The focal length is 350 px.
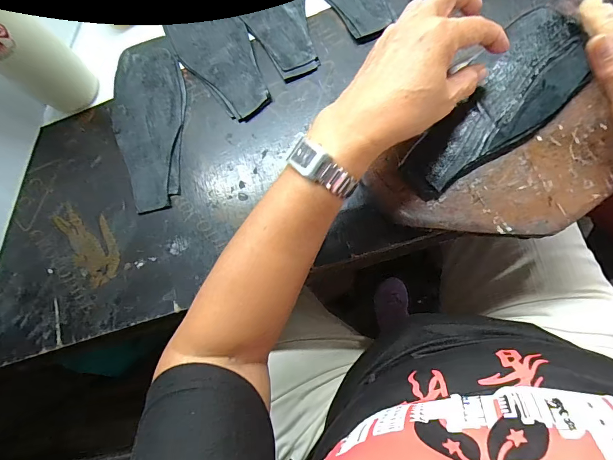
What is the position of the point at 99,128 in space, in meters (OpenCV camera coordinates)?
(-0.231, -0.113, 0.392)

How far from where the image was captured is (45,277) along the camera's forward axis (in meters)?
0.367

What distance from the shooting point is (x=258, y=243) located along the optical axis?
246mm

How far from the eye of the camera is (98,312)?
1.180 feet

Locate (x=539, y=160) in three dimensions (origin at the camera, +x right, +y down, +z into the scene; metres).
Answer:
(0.198, -0.059, 0.299)

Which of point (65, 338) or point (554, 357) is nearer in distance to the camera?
point (554, 357)

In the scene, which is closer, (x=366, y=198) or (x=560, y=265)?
(x=366, y=198)

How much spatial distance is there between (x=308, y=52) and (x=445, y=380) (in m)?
0.336

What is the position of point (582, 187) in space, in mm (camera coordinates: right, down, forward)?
(227, -35, 288)

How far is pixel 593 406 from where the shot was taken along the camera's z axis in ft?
0.591

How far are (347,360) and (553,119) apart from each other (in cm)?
33.9

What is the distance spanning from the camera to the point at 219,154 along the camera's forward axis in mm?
371

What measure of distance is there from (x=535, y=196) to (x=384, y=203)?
0.122 meters

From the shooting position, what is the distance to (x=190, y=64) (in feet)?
1.290

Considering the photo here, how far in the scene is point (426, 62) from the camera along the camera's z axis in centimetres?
23.1

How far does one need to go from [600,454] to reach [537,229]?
17.6 centimetres

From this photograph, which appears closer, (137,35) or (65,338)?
(65,338)

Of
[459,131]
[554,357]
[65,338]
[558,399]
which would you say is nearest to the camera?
[558,399]

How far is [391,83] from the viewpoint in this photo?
234 mm

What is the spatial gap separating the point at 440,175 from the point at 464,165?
0.88 inches

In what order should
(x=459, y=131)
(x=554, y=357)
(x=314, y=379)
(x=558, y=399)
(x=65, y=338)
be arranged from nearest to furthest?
(x=558, y=399)
(x=554, y=357)
(x=459, y=131)
(x=65, y=338)
(x=314, y=379)

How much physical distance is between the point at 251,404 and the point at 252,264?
0.094 m

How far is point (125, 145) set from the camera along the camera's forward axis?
386mm
